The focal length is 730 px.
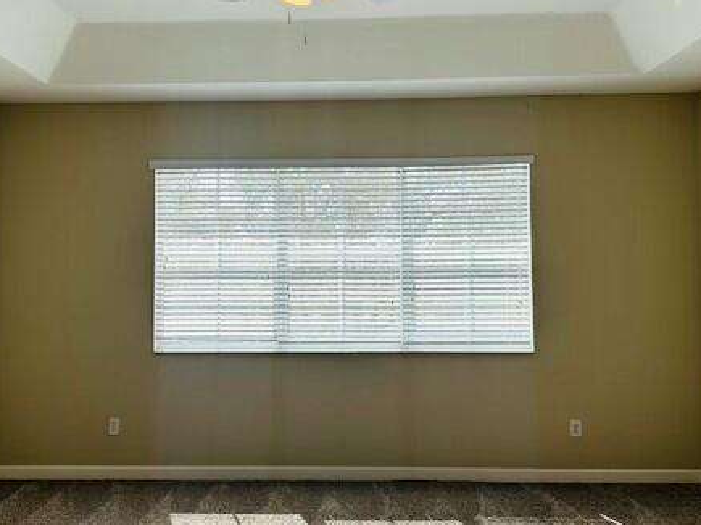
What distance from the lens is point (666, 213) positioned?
481cm

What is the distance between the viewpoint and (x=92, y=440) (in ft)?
15.7

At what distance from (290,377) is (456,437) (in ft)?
3.77

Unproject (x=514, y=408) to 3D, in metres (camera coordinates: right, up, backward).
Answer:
(1.06, -0.94, -4.79)

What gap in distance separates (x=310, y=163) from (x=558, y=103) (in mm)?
1681

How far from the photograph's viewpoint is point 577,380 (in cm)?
479

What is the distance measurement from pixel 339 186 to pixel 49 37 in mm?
1979

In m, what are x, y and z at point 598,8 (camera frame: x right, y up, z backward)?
(1.39, 1.43, -4.11)

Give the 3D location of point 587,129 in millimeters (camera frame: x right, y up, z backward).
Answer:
(1553, 875, -4816)

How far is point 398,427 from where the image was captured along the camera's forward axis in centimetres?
480

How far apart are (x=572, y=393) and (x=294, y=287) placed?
1.94 m

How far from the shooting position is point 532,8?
159 inches

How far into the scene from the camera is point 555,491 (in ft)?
15.1

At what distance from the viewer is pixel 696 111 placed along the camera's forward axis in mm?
4807

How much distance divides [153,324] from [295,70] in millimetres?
1918

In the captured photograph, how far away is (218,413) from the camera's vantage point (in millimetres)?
4789

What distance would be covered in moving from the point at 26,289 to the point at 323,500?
2.40 meters

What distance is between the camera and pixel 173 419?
4.79 meters
